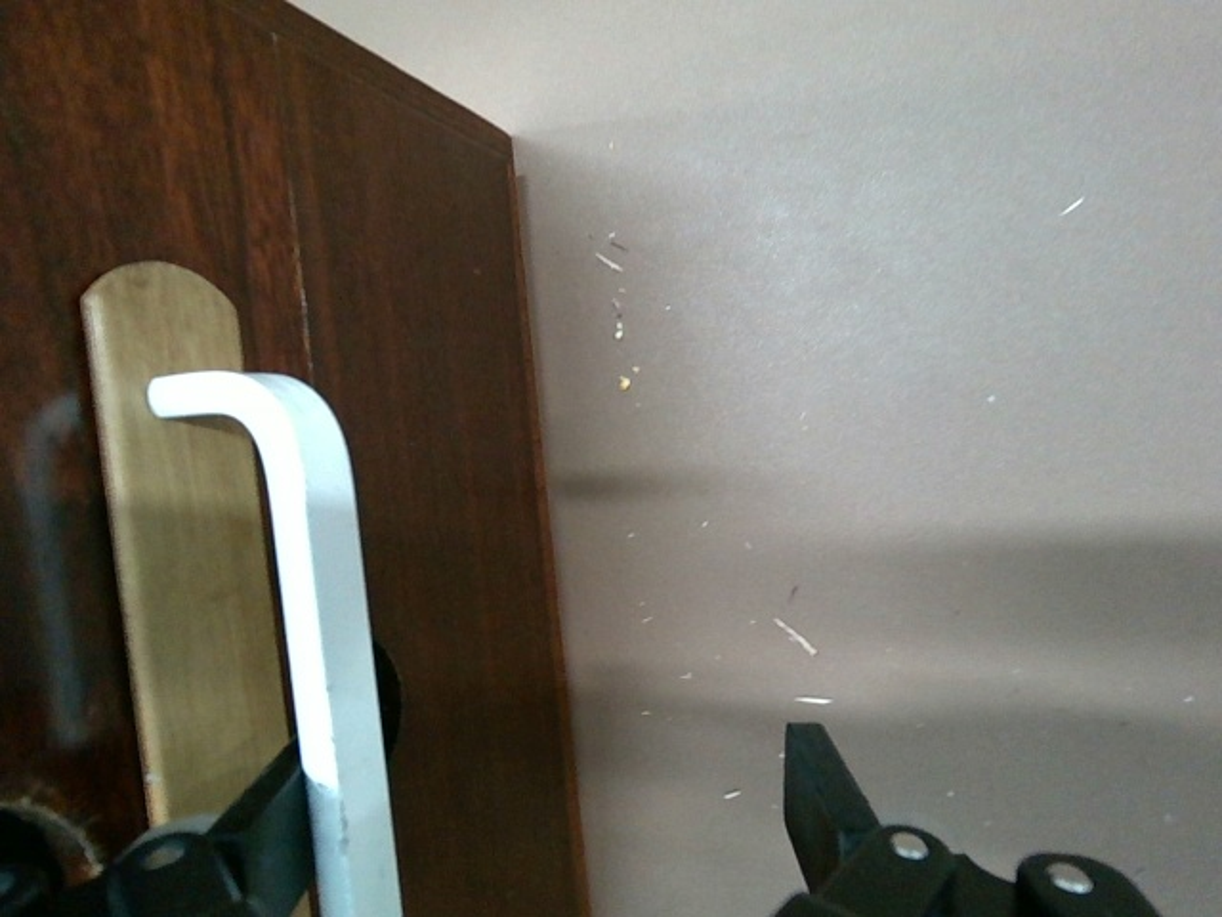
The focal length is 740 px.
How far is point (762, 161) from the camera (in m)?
0.233
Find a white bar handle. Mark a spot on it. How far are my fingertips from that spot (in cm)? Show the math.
Where the fingertips would meet: at (570, 746), depth ≈ 16.4 cm
White bar handle: at (294, 430), depth ≈ 12.5 cm
Forward = object depth − fingertip depth = 12.5 − 16.4 = -3.9 cm
Right of the fingertips ≈ -4.4 cm
Down from the fingertips ≈ -6.8 cm
Straight-line distance = √(forward² + right² + down²) = √((-3.9)² + (-4.4)² + (-6.8)²) = 9.0 cm
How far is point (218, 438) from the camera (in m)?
0.142
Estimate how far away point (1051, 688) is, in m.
0.217
